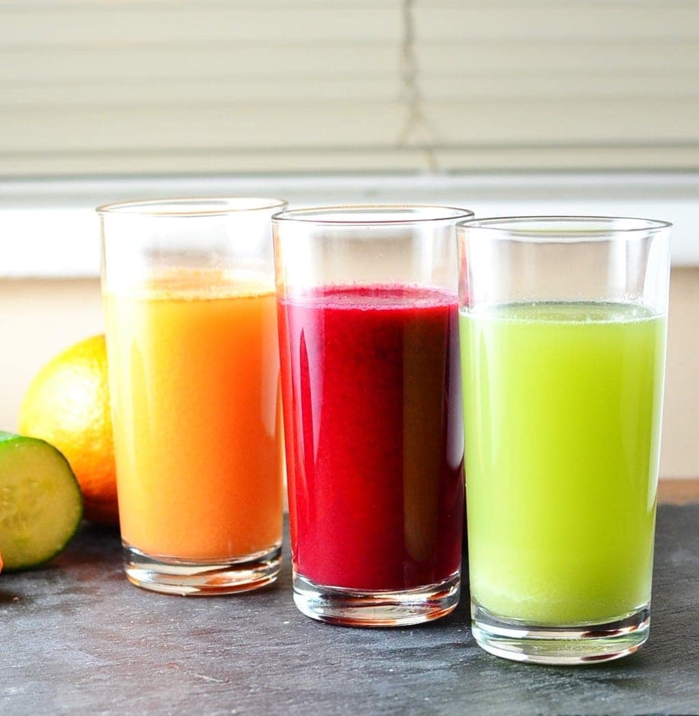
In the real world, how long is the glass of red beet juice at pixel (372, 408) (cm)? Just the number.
13.3
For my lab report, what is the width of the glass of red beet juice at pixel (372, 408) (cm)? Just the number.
5.7
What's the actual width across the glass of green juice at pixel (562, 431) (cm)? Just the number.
5.8
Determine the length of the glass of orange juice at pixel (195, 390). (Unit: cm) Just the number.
13.6
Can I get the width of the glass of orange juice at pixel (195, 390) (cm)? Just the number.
5.8
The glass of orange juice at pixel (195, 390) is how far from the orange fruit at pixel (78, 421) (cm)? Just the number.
8.9
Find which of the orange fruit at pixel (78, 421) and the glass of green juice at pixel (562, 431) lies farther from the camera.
orange fruit
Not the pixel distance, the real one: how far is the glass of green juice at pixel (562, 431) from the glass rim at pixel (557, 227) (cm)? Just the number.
6.9
